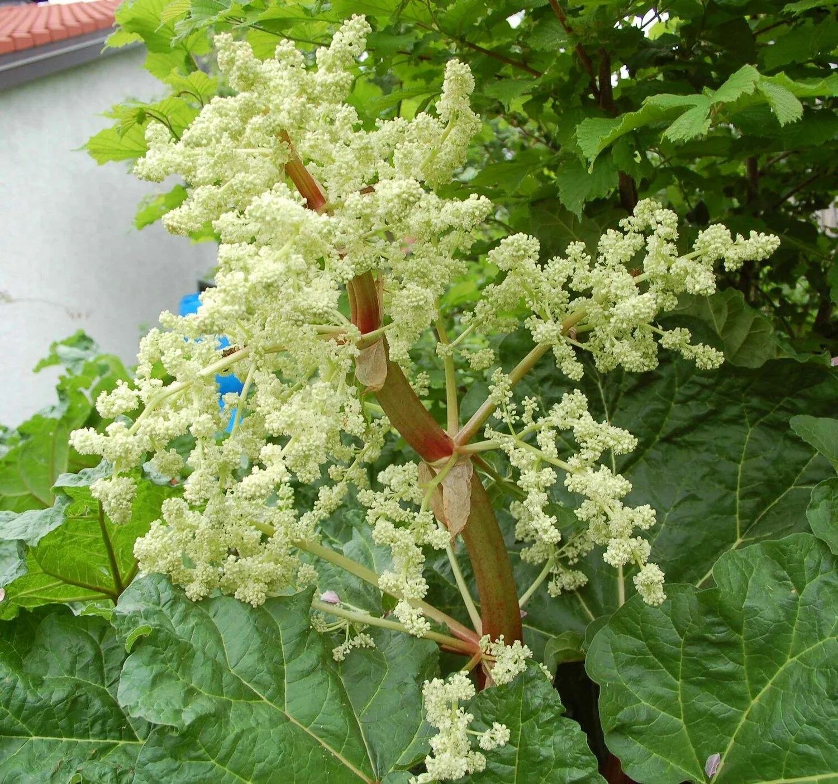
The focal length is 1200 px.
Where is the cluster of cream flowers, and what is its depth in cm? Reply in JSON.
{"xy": [323, 343], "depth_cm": 84.4}
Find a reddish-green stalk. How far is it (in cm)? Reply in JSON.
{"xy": [432, 448], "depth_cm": 91.7}
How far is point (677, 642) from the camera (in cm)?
87.3
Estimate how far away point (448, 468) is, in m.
0.911
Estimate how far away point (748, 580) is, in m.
0.867
